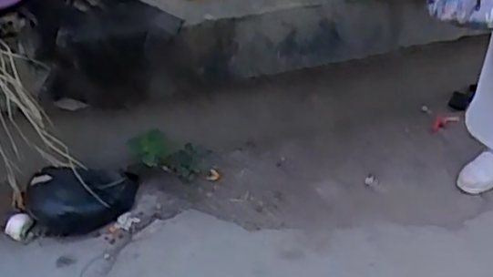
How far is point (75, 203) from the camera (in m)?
1.548
